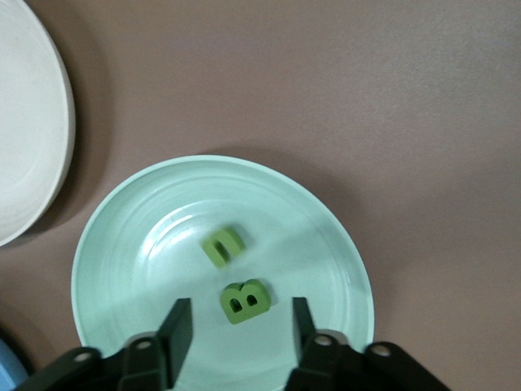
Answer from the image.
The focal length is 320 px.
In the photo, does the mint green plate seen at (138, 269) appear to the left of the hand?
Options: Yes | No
Yes
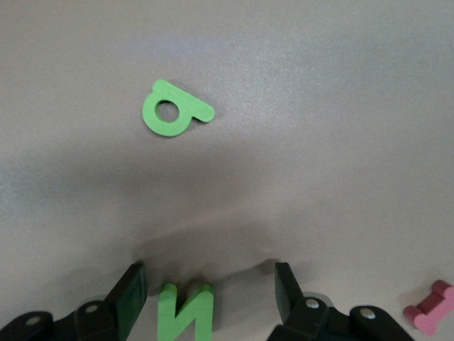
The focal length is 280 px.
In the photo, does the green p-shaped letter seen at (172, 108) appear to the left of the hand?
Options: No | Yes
Yes
